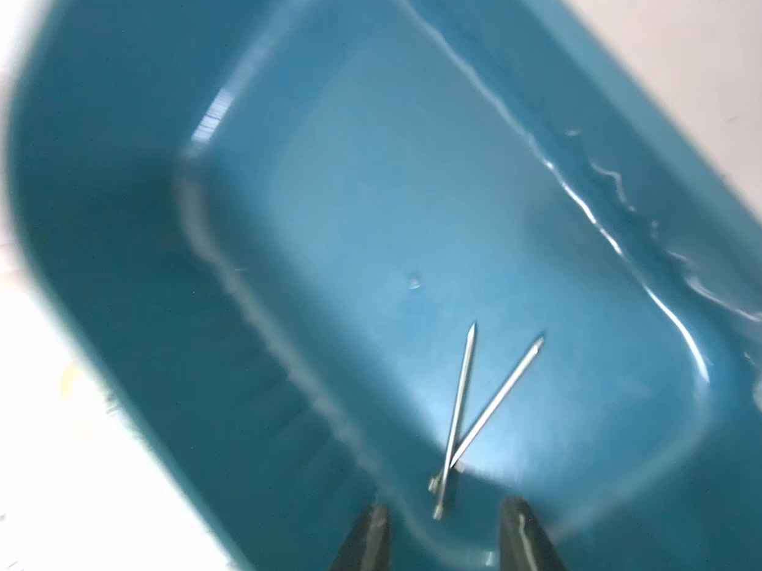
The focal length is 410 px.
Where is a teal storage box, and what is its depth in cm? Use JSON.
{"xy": [99, 215], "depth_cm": 15.5}
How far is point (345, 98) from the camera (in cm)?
16.6
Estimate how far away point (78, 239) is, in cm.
14.8
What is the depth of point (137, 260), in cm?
16.2
